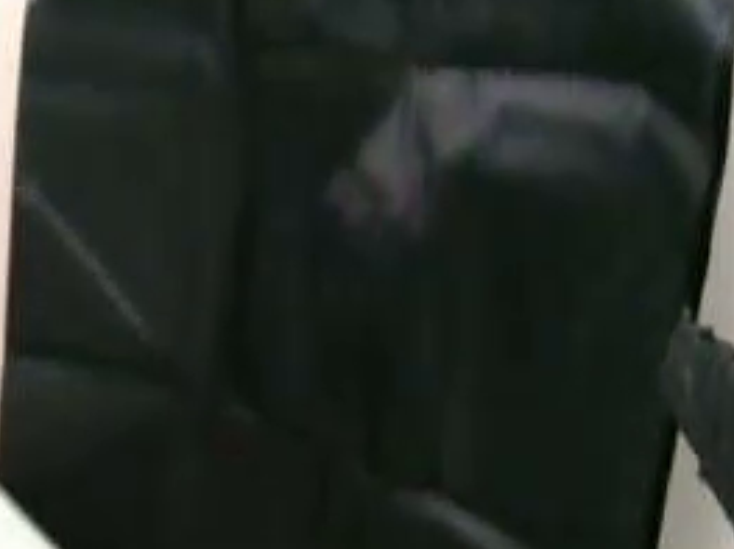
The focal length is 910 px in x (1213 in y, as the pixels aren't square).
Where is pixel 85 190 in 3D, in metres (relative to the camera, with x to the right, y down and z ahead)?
(-0.128, -0.029, 0.397)

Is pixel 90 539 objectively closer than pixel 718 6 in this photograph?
No

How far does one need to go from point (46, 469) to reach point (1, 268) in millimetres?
118

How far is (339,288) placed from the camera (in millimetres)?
357

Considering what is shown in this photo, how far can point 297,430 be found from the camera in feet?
1.194

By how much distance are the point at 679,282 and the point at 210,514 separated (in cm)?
19.8

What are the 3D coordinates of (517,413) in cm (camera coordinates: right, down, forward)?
(4.8, 3.5, 31.9)

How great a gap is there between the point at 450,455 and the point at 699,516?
0.085 metres

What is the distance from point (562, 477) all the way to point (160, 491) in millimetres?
179

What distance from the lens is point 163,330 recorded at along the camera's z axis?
0.392 meters

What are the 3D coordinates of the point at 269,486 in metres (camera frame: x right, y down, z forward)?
(-0.041, 0.065, 0.371)

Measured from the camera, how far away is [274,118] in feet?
1.230

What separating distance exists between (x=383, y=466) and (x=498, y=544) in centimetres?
4.7

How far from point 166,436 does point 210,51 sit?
0.128m

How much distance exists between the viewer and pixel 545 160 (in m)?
0.319

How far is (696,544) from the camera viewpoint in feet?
1.106

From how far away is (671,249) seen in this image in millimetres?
297

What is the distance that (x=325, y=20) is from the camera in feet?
1.231

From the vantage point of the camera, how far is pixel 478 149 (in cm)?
33.4
